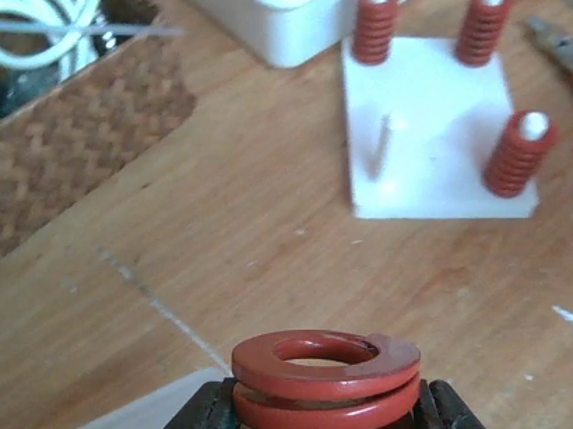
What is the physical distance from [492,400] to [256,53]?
0.999 ft

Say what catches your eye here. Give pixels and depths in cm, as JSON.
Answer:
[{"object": "table", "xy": [217, 252], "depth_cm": 34.2}, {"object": "white plate", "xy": [432, 140], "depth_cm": 36.9}, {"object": "large red spring", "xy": [326, 380], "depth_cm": 7.6}]

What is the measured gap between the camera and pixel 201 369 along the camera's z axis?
0.988 feet

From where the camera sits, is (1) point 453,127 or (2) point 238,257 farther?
(1) point 453,127

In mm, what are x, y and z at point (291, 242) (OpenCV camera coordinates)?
(3, 18, 345)

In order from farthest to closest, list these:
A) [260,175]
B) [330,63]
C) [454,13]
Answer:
[454,13] → [330,63] → [260,175]

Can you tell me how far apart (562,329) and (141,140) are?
0.284 metres

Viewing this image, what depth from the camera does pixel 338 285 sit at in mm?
328

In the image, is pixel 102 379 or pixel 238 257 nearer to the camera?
pixel 102 379

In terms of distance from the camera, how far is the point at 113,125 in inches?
13.19

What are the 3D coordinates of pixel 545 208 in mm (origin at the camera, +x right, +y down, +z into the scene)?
(174, -4, 355)

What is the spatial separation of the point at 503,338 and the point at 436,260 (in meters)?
0.061

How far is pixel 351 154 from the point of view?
36.2 cm

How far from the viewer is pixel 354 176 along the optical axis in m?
0.352

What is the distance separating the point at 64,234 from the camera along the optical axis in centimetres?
35.1

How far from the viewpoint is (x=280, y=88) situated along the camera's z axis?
0.417 meters

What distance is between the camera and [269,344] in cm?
9.7
